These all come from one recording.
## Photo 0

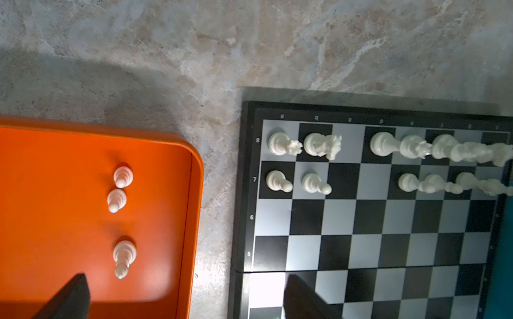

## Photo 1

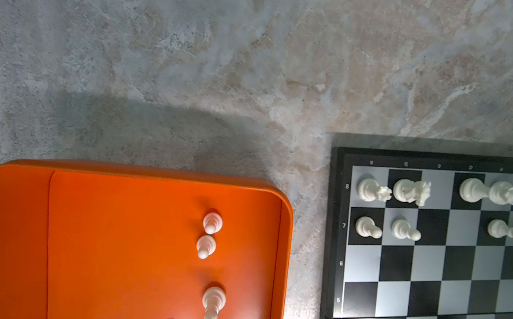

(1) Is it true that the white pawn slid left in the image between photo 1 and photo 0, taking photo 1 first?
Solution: Yes
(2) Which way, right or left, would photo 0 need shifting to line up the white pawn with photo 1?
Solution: Right
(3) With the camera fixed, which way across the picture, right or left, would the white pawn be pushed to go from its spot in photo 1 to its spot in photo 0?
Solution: Left
